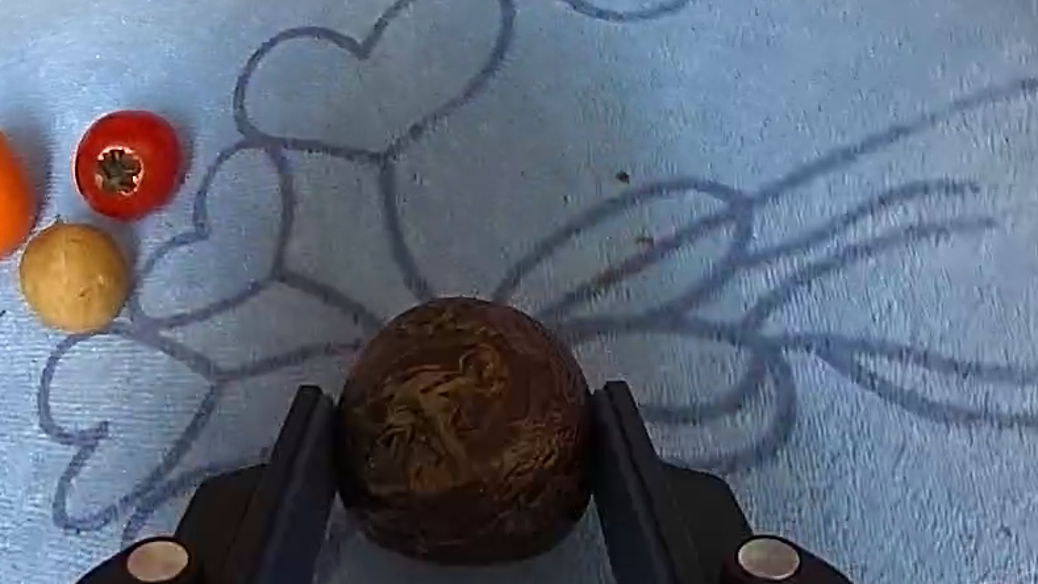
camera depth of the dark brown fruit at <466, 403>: 10.7 centimetres
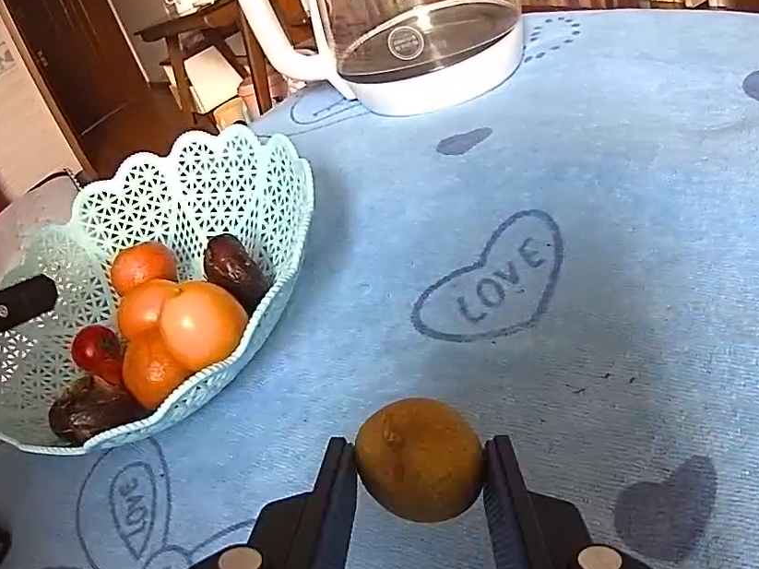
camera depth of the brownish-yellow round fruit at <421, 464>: 11.2 centimetres
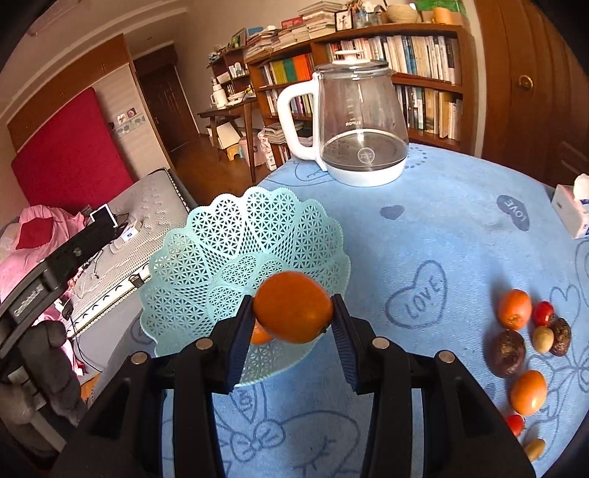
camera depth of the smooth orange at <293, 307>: 10.1 centimetres
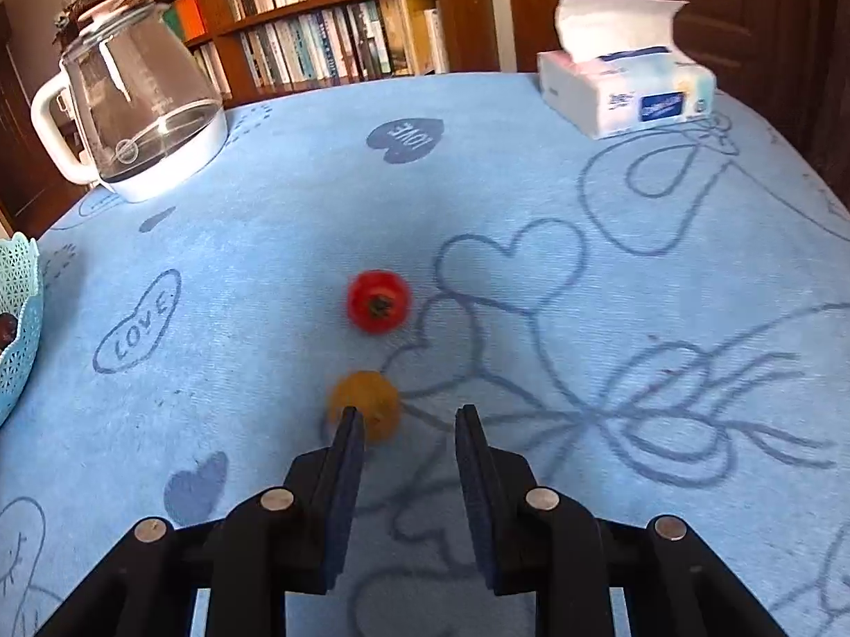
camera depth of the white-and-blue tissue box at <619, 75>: 24.4 centimetres
